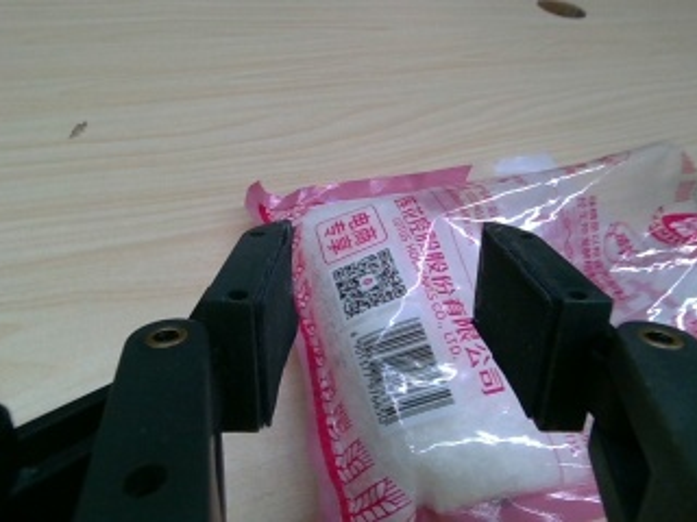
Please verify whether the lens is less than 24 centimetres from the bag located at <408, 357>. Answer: Yes.
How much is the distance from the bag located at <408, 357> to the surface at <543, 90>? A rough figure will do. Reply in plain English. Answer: In the real scene, the bag located at <408, 357> and the surface at <543, 90> are separated by 29 centimetres, point to point.
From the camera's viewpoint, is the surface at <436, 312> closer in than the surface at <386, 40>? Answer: Yes.
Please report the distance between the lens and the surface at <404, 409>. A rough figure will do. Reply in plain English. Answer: The distance between the camera and the surface at <404, 409> comes out to 13 centimetres.
